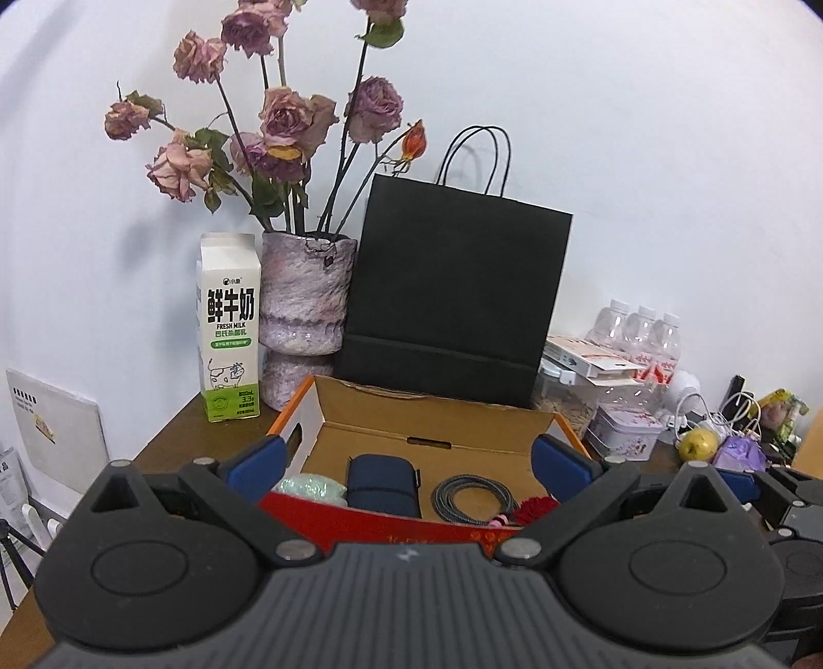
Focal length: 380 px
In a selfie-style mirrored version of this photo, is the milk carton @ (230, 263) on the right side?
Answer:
Yes.
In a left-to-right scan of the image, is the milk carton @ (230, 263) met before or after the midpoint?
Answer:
Before.
